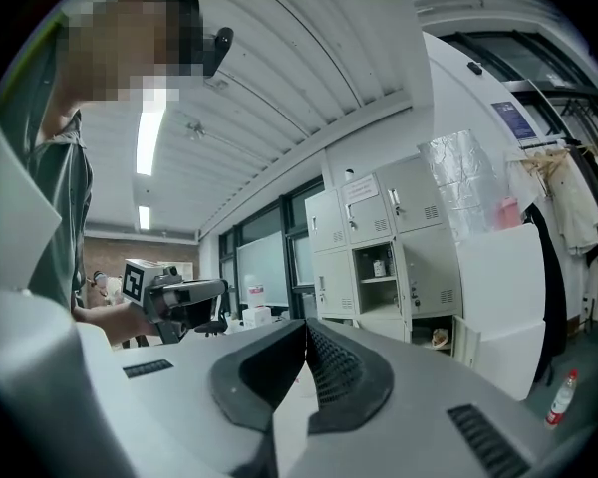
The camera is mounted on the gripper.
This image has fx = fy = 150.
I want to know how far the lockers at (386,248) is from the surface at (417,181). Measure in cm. 45.6 centimeters
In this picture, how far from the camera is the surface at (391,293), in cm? 96.8 centimeters
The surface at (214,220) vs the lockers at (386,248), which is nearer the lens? the lockers at (386,248)
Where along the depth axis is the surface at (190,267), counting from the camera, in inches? 152.8 inches
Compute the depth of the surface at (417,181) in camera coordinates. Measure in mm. 695 millimeters
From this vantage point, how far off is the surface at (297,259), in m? 2.206 meters
